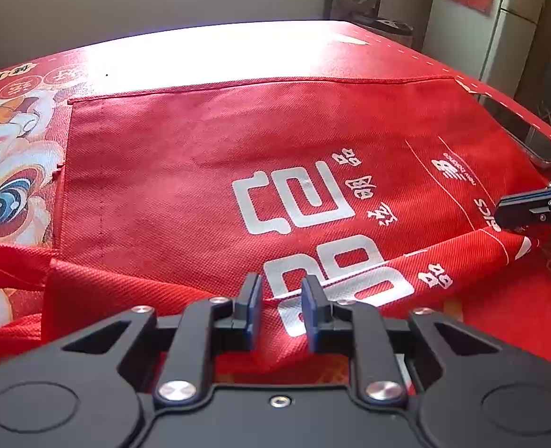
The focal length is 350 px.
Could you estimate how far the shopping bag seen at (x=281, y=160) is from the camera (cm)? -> 23.8
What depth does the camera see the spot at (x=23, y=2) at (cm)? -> 80.8
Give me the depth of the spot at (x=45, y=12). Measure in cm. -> 88.1
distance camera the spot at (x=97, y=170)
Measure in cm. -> 20.7
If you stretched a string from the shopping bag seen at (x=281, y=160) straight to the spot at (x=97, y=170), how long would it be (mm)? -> 124
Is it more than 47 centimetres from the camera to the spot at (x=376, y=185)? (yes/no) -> no
